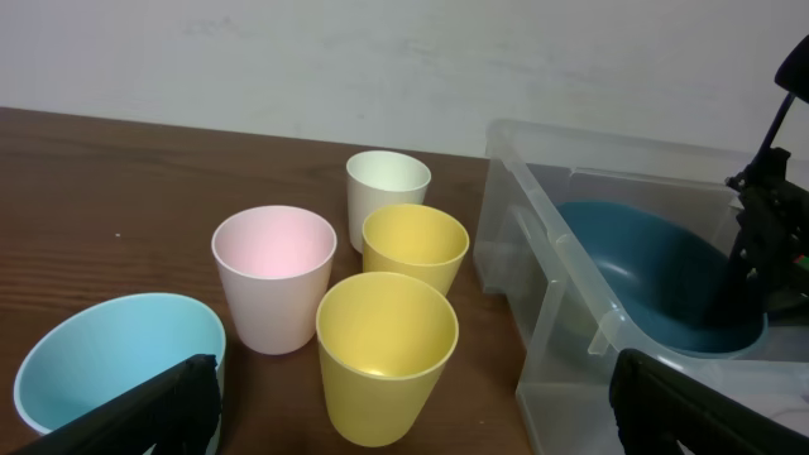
Q: For someone opposite the camera, to bring the blue cup near [135, 334] closer to the white cup near [388, 176], should I say move it to your right or left?
A: left
Q: Turn this picture through a full turn: is the pink cup near [273, 244] then on the right or left of it?
A: left
Q: Would someone who claims the pink cup near [273, 244] lies right of the image centre be mistaken?
A: yes
Q: If the image is covered over from the top downward, is the blue cup near [135, 334] hidden before the white cup near [388, 176]?
A: no
Q: For which would a laser rangefinder at the camera measure a shorter light flight time: the white cup near [388, 176] or the blue cup near [135, 334]?
A: the blue cup
